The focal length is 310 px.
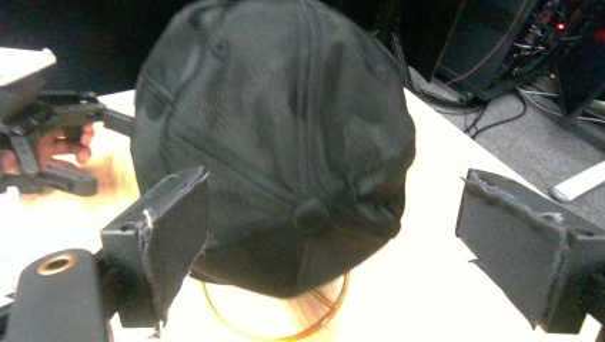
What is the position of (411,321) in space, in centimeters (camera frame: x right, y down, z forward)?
(10.8, 14.9, 30.4)

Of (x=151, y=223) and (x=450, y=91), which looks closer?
(x=151, y=223)

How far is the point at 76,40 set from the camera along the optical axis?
0.99 metres

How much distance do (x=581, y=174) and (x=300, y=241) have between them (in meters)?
1.65

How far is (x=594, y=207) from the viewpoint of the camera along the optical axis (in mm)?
1240

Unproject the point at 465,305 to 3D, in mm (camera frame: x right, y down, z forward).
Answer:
(169, 139, 317)

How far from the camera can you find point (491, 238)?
80 millimetres

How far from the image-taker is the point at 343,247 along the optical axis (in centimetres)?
16.5

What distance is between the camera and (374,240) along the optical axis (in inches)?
6.95

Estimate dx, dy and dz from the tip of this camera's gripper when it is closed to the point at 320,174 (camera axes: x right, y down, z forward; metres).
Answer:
(0.000, -0.005, 0.031)

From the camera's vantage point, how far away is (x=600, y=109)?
5.302ft

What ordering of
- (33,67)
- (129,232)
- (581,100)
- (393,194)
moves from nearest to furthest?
(129,232) → (393,194) → (33,67) → (581,100)

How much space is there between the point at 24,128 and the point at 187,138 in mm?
243

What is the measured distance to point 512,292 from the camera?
7.4 cm

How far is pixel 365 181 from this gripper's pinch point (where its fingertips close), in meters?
0.05

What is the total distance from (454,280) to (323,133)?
0.28 m

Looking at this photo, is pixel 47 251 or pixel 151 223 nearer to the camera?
pixel 151 223

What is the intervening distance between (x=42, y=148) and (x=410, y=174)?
424mm

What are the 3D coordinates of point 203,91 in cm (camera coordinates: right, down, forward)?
(-4.7, -3.7, 14.7)

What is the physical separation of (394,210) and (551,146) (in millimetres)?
1735

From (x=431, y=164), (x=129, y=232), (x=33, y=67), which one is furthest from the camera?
(x=431, y=164)

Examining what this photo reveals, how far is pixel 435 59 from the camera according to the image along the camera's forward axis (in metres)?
1.43

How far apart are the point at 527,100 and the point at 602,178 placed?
0.61m

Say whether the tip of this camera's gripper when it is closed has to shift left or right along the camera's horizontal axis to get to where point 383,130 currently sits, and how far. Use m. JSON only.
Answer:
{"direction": "right", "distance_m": 0.033}

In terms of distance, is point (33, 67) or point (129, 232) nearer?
point (129, 232)

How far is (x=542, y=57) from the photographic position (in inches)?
64.41

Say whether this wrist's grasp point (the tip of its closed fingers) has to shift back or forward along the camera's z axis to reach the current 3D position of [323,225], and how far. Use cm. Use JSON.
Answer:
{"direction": "forward", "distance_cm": 3.6}
